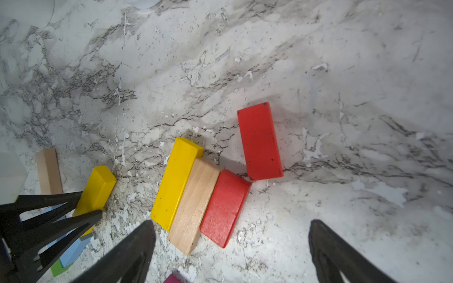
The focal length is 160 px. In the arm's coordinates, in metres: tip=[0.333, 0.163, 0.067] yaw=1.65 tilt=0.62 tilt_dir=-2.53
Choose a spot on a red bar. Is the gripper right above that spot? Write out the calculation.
Red bar: pixel (232, 189)
Where the gripper would land: (250, 200)
Error right in the picture ≈ -0.015 m
Error up in the picture ≈ 0.011 m
Picture right, in the arm's axes = (cos(yaw), sin(yaw)) = (cos(1.65), sin(1.65)) = (-0.079, 0.997)
Picture up, in the arm's axes = (-sin(yaw), cos(yaw)) = (-0.997, -0.079)
Move = error right × picture right + error up × picture up = -0.015 × (-0.079, 0.997) + 0.011 × (-0.997, -0.079) = (-0.010, -0.016) m
New position = tip + move = (0.333, 0.163) + (-0.010, -0.016) = (0.323, 0.147) m
Distance to move = √((-0.010)² + (-0.016)²) = 0.019 m
Lined up (within 0.02 m)? 0.019 < 0.02, so yes
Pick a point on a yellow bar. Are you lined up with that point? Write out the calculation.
Yellow bar: pixel (186, 150)
Where the gripper would land: (250, 200)
Error right in the picture ≈ -0.065 m
Error up in the picture ≈ 0.044 m
Picture right, in the arm's axes = (cos(yaw), sin(yaw)) = (cos(1.65), sin(1.65)) = (-0.079, 0.997)
Picture up, in the arm's axes = (-sin(yaw), cos(yaw)) = (-0.997, -0.079)
Move = error right × picture right + error up × picture up = -0.065 × (-0.079, 0.997) + 0.044 × (-0.997, -0.079) = (-0.039, -0.068) m
New position = tip + move = (0.333, 0.163) + (-0.039, -0.068) = (0.294, 0.095) m
Distance to move = √((-0.039)² + (-0.068)²) = 0.078 m
Lined up (within 0.02 m)? 0.078 ≥ 0.02, so no
